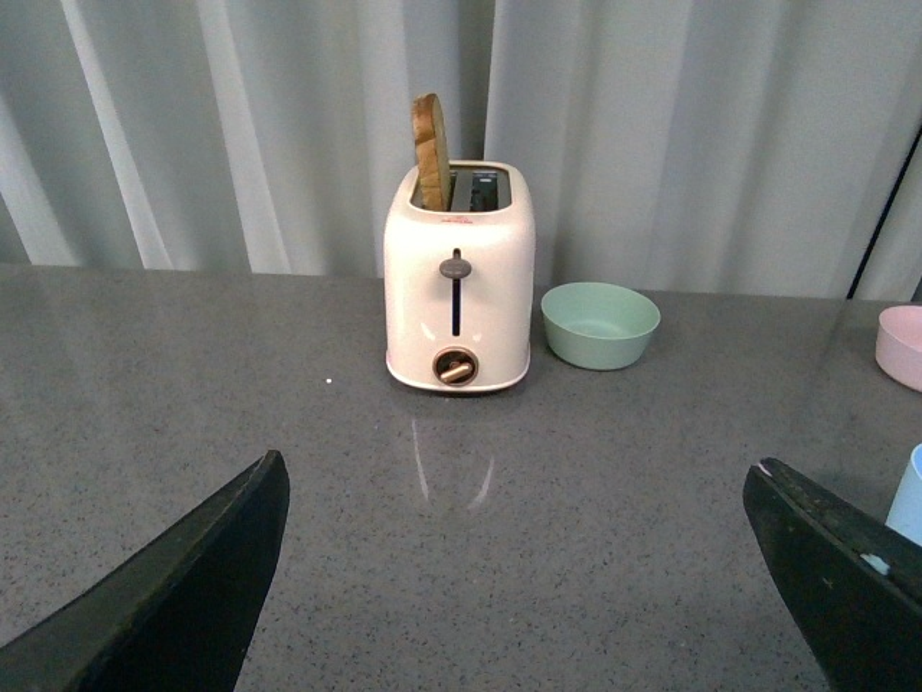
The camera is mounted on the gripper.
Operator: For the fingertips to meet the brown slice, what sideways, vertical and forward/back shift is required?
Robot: Left by 1.4 inches, up by 0.2 inches and forward by 17.5 inches
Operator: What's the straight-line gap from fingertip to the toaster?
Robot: 13.7 inches
